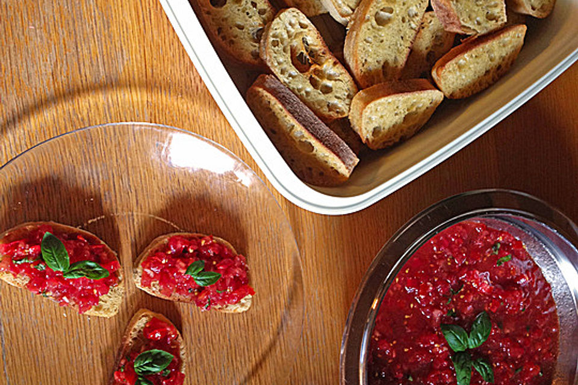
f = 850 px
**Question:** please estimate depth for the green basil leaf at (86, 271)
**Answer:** 57.4 cm, roughly.

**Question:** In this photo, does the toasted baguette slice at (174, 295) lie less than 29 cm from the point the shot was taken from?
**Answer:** No.

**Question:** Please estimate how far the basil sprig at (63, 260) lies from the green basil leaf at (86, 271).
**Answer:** approx 1.7 cm

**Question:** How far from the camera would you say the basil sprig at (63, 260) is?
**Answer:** I'd estimate 56.7 cm.

